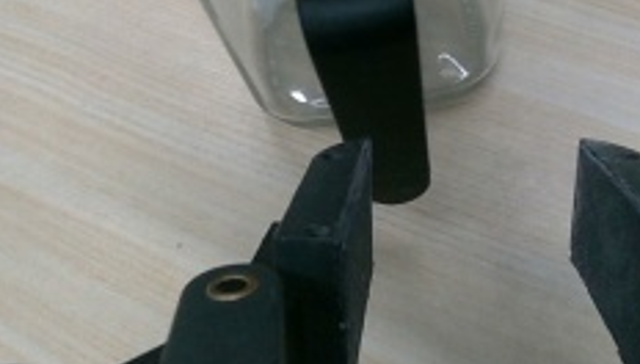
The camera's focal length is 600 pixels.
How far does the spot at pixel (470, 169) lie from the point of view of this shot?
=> 15.8cm.
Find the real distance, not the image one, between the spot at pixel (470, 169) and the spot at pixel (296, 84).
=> 5.1cm.
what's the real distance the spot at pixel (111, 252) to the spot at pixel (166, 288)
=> 2.0cm.
